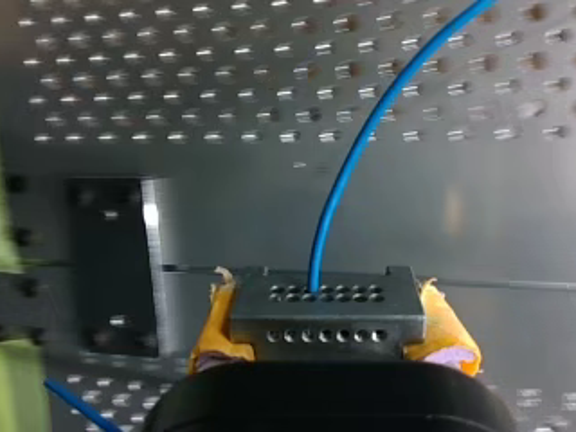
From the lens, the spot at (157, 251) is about 12 inches away.
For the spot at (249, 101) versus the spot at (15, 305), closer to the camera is the spot at (249, 101).
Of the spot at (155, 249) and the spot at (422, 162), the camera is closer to the spot at (422, 162).
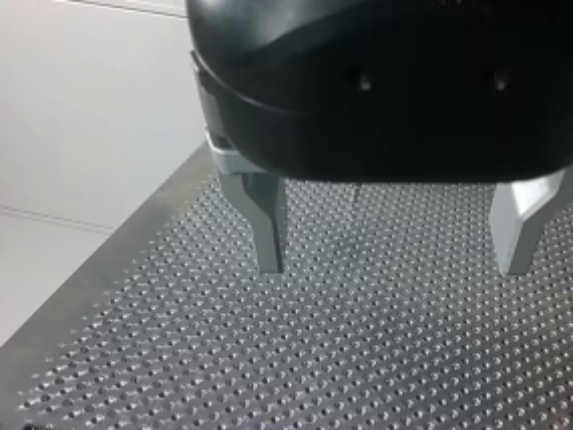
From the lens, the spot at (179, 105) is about 66 inches away.
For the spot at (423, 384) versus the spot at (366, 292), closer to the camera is the spot at (423, 384).
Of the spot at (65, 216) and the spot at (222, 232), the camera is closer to the spot at (222, 232).
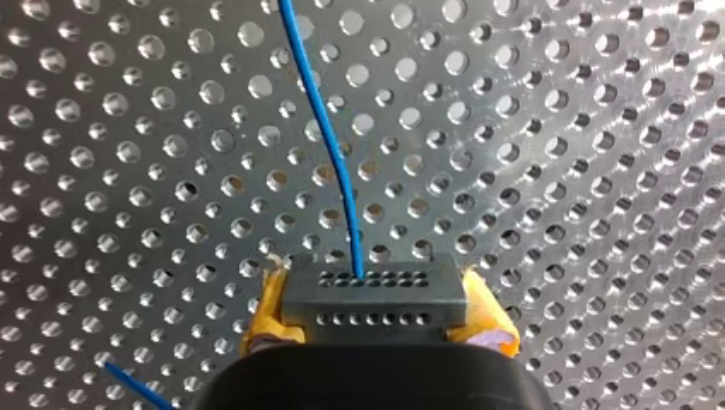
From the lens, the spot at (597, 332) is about 10 inches away.
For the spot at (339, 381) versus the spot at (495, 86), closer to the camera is the spot at (339, 381).
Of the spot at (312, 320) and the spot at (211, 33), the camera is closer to the spot at (312, 320).
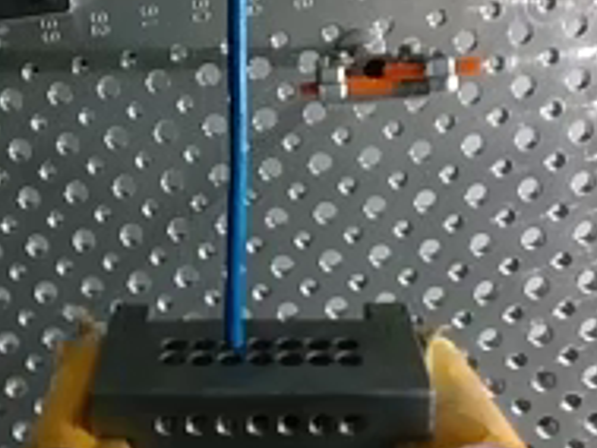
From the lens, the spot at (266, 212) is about 15 inches away.
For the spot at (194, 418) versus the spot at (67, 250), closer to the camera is the spot at (194, 418).
